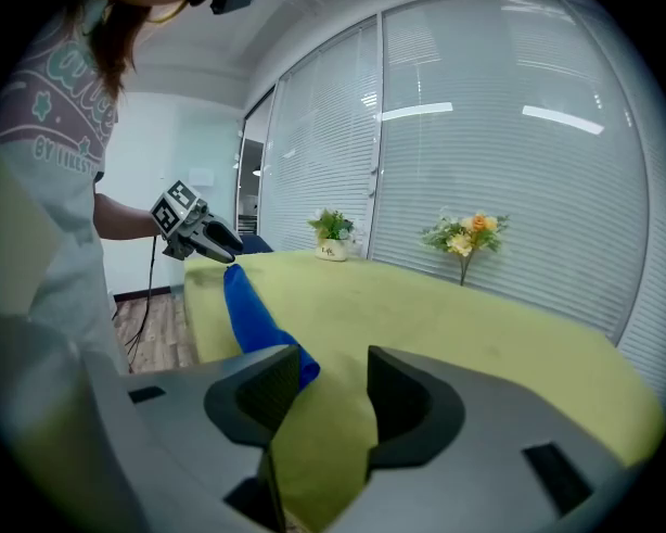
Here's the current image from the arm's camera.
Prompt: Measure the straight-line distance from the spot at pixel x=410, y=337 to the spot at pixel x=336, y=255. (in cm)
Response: 41.5 centimeters.

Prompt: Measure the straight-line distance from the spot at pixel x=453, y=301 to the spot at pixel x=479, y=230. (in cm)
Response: 20.4 centimeters.

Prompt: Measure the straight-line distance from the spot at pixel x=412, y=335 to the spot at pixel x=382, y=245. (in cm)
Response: 48.0 centimeters.

